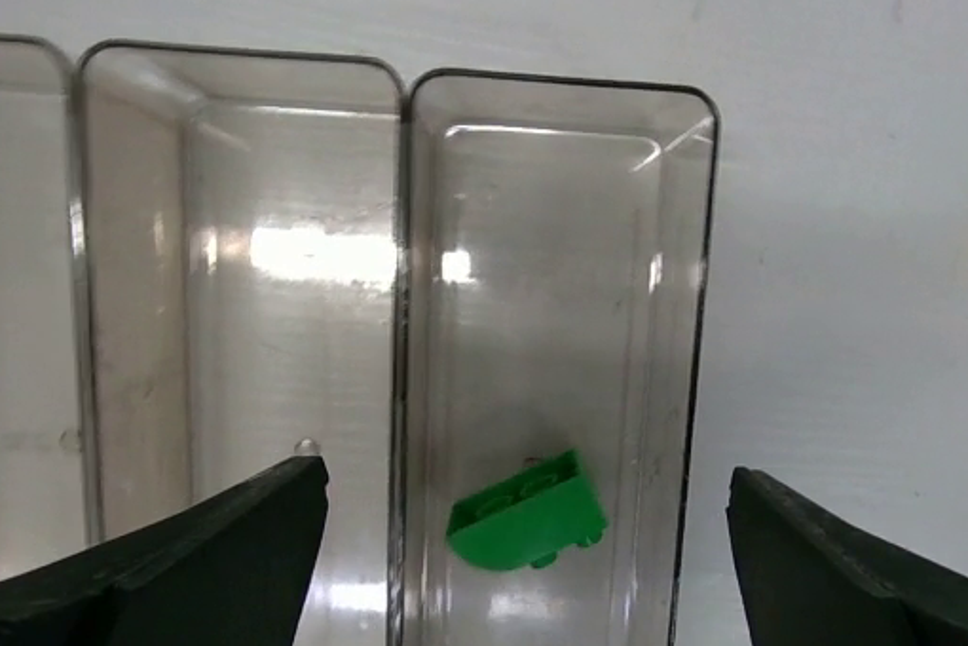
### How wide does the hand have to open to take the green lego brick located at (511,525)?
46 millimetres

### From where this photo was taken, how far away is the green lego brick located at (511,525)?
226 millimetres

